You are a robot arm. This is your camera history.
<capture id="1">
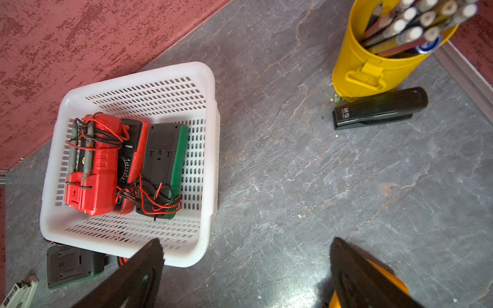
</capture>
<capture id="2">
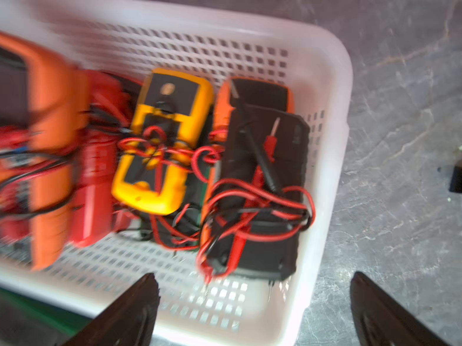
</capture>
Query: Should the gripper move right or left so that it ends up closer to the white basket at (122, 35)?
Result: left
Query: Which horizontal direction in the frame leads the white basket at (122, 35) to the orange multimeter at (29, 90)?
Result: left
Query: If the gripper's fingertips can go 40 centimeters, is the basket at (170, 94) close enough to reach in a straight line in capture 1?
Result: yes
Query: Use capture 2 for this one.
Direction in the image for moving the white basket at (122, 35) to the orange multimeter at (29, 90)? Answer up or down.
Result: down
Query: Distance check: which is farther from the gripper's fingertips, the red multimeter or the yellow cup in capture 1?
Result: the red multimeter
